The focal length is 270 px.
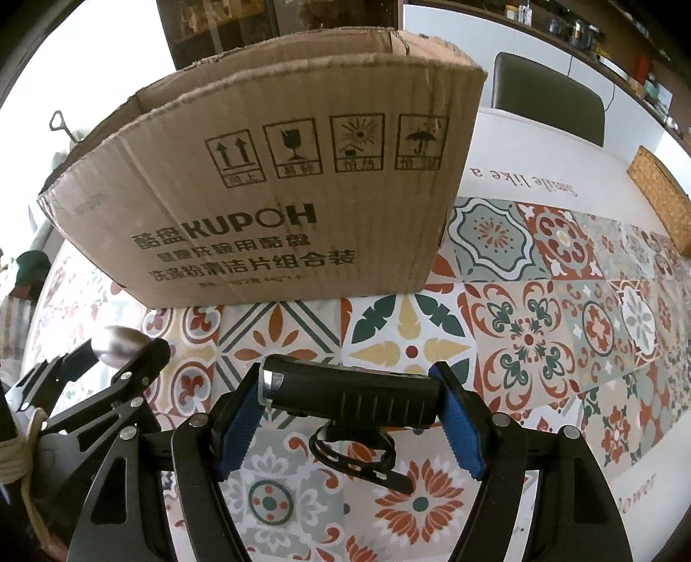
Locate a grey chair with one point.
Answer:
(549, 95)

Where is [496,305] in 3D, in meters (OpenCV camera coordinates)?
(0.110, 0.006, 0.178)

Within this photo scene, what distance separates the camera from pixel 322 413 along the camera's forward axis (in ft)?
0.29

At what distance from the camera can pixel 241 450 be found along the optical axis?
0.07m

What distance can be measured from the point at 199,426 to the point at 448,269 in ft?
0.62

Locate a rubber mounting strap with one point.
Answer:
(359, 454)

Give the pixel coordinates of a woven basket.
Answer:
(661, 199)

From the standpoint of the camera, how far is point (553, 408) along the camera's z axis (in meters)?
0.14

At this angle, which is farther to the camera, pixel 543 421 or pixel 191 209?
pixel 543 421

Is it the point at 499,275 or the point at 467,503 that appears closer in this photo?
the point at 467,503

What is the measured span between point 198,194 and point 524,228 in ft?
0.87

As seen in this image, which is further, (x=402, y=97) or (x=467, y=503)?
(x=467, y=503)

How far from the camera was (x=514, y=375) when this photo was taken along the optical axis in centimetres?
15.3

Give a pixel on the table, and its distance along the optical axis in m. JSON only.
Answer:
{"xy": [540, 182], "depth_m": 0.253}

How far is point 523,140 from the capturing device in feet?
1.01

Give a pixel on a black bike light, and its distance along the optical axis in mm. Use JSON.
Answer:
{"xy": [350, 396], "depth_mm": 90}

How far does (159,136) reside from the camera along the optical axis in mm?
62

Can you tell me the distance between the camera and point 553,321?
0.17m

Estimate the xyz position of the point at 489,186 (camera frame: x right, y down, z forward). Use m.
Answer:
(0.154, -0.122, 0.245)

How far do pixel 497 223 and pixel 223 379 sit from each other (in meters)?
0.27

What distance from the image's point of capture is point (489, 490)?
0.139ft

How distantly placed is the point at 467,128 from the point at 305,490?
0.638 ft
